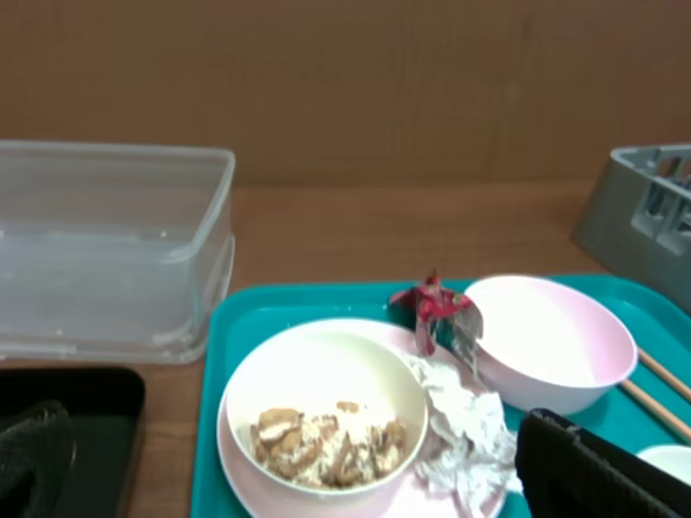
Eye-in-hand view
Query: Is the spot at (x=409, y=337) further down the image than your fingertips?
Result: No.
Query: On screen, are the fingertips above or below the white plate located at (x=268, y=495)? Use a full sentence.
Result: The fingertips appear above the white plate located at (x=268, y=495) in the camera image.
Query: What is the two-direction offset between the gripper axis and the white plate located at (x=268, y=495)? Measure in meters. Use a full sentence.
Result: To center the white plate located at (x=268, y=495) on the tool axis, the gripper moves 0.015 meters to the left and 0.157 meters down.
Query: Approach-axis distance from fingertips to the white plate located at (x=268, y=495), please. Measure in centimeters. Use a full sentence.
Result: Along where the gripper points, the separation between its tips and the white plate located at (x=268, y=495) is 10.2 centimeters.
